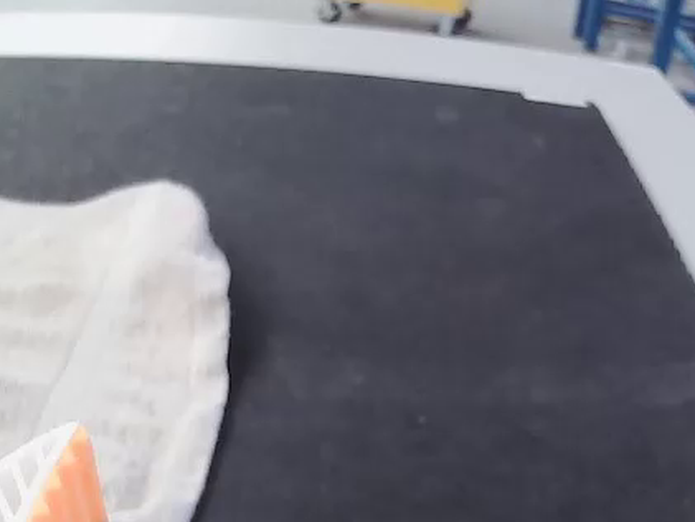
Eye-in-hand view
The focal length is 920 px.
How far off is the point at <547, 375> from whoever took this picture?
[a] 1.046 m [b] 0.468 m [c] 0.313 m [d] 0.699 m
[b]
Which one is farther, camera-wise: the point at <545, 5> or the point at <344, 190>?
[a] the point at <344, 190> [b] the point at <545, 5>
[b]
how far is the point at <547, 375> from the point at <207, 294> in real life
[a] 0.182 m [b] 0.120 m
[a]
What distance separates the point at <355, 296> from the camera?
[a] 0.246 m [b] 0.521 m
[b]
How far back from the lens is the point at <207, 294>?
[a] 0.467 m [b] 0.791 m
[a]
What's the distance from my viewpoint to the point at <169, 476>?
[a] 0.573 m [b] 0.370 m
[b]
